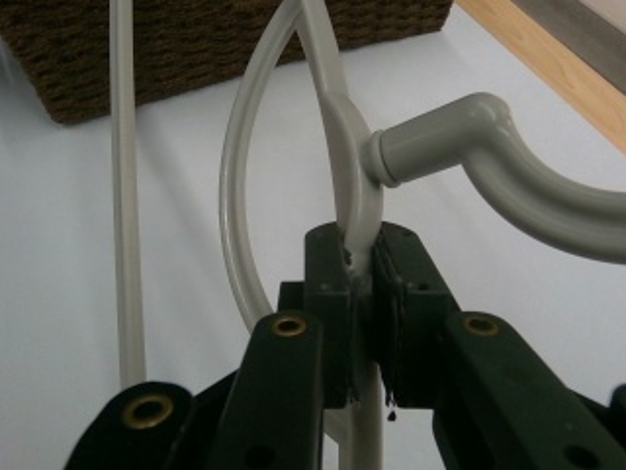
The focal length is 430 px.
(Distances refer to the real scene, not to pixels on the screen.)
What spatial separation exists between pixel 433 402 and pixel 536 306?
248mm

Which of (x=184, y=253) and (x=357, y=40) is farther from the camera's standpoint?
(x=357, y=40)

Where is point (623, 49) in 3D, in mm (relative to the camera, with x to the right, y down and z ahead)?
(1094, -653, 1465)

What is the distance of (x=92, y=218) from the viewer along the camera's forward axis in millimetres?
296

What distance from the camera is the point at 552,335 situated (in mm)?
279

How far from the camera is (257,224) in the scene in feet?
1.00

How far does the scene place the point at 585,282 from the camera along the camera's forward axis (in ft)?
0.98

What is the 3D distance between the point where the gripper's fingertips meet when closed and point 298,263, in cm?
18.1

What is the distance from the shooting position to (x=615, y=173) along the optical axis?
13.97 inches

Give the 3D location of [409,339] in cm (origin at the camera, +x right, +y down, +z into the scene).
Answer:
(1.8, 1.9, 7.7)

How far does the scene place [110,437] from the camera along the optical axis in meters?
0.05

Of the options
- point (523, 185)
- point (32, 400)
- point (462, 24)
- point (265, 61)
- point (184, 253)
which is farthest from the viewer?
point (462, 24)

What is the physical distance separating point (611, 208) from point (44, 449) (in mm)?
275

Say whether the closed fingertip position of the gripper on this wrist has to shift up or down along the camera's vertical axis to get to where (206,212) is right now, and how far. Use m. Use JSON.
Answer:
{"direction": "up", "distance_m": 0.022}

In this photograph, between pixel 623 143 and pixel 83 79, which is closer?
pixel 83 79

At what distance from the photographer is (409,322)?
0.250 feet

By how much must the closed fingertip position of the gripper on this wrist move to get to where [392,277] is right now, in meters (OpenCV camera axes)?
(0.004, 0.002, -0.029)

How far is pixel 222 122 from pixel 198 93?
39mm

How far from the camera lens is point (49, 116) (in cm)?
33.6

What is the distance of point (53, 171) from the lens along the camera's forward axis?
0.31m

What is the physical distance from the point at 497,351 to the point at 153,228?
10.67 inches

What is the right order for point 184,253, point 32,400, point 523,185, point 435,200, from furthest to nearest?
point 435,200
point 184,253
point 32,400
point 523,185

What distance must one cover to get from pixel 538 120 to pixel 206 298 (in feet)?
1.07

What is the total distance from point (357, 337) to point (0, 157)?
336 mm

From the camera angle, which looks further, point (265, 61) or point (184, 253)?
point (184, 253)

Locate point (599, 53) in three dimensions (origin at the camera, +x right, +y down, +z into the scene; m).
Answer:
(1.049, -0.663, 1.522)

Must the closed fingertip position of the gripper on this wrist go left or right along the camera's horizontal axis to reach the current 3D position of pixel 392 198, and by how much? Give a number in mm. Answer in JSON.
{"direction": "right", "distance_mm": 49}
